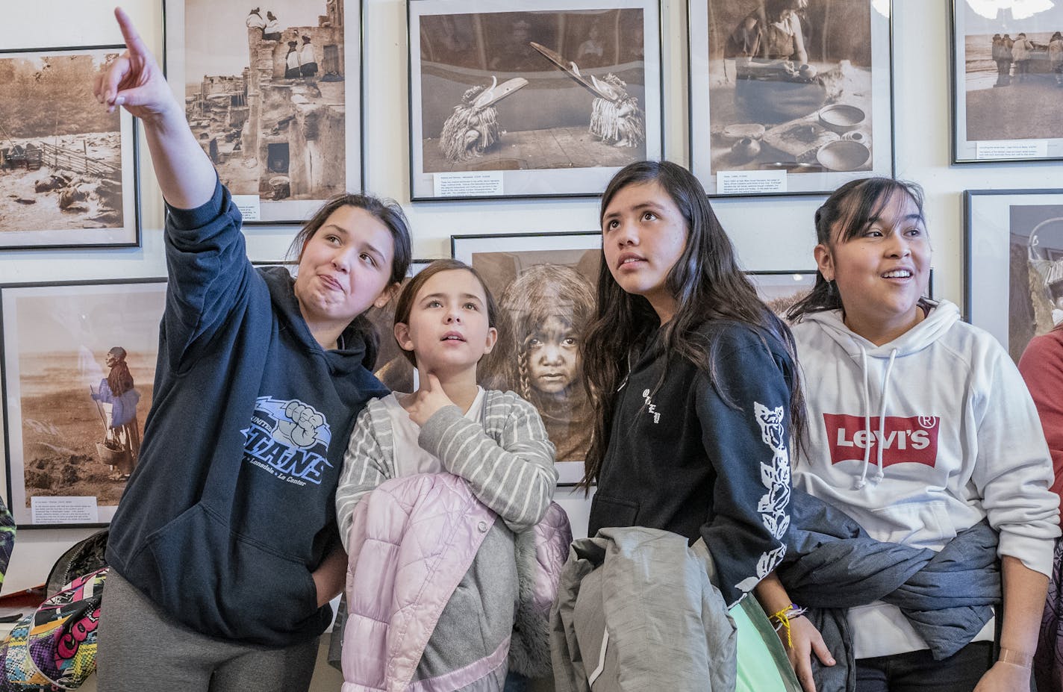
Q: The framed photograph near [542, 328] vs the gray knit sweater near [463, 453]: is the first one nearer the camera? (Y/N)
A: N
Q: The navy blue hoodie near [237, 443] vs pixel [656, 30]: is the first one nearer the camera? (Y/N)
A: Y
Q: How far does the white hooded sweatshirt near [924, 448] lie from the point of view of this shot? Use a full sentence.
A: The estimated depth of the white hooded sweatshirt near [924, 448] from the camera is 151.4cm.
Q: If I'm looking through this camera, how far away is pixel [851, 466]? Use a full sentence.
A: The estimated depth of pixel [851, 466] from the camera is 153.6cm.
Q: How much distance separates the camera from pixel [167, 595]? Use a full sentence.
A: Pixel [167, 595] has a depth from the camera of 142.1cm.
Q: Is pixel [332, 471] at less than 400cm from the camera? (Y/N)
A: Y
